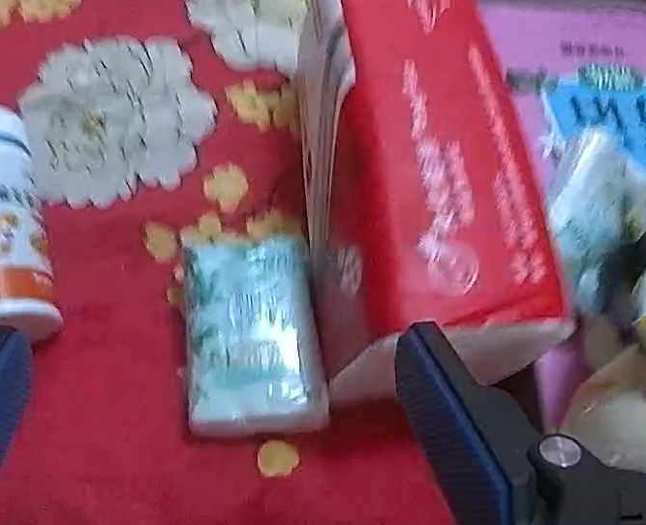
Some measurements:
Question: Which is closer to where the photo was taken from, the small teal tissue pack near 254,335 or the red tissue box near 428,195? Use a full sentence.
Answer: For the small teal tissue pack near 254,335 versus the red tissue box near 428,195, closer to the camera is the red tissue box.

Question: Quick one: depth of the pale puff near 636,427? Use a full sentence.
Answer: The camera sees the pale puff near 636,427 at a depth of 21.1 centimetres.

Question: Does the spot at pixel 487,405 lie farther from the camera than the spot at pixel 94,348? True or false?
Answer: false

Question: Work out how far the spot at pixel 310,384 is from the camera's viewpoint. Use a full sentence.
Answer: Seen from the camera, the spot at pixel 310,384 lies at a depth of 21.8 centimetres.

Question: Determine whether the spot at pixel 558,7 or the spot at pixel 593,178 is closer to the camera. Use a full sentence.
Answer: Of the spot at pixel 558,7 and the spot at pixel 593,178, the camera is closer to the spot at pixel 593,178.

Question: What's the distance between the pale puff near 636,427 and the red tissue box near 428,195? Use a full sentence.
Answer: The pale puff near 636,427 and the red tissue box near 428,195 are 13.2 centimetres apart.

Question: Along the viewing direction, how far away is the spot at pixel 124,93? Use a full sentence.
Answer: By my estimate, the spot at pixel 124,93 is 29.3 centimetres from the camera.

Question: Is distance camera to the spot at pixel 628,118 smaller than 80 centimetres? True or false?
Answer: true

